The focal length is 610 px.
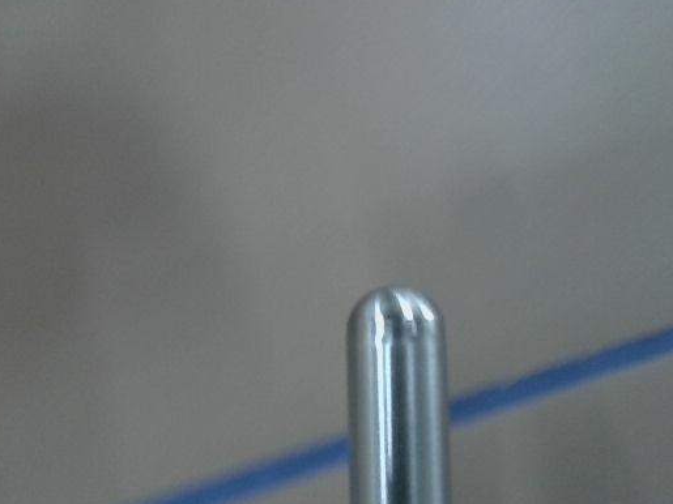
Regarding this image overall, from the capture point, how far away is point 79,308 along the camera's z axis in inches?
9.59

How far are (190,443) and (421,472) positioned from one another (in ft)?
0.384

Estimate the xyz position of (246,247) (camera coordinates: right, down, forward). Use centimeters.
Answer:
(-3.7, -0.2, 25.2)

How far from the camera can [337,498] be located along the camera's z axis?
0.742ft

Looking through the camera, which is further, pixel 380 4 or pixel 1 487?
pixel 380 4

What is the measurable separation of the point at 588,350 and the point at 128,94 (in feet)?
0.732

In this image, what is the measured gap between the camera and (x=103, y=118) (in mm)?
267

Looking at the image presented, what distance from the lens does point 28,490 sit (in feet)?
0.737

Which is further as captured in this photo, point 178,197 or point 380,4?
point 380,4

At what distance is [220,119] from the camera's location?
268 mm

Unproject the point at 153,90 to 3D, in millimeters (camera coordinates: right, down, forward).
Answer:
(-80, -71, 271)

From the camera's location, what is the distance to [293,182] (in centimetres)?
26.0

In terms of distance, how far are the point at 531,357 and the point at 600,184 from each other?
8.2cm

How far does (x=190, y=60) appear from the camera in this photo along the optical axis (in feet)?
0.900

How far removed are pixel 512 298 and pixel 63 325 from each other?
0.180 m

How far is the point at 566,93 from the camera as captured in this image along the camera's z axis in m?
0.269

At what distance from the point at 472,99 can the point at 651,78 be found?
0.083m

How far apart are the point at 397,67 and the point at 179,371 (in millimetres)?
161

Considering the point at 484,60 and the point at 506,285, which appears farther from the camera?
the point at 484,60

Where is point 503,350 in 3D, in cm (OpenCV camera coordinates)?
(6.8, 4.0, 24.3)

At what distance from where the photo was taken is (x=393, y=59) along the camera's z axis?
275 mm
